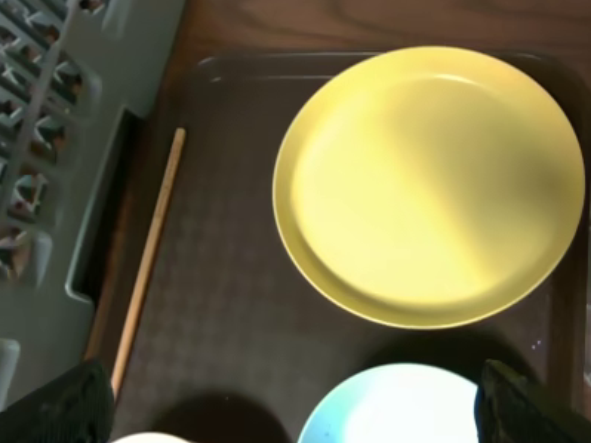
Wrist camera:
the yellow plate real width (centimetres): 19
the yellow plate at pixel (428, 184) → the light blue bowl at pixel (402, 436) length (centimetres): 15
lens-to-yellow plate distance (centimetres): 31
the light blue bowl distance to camera (centimetres): 27
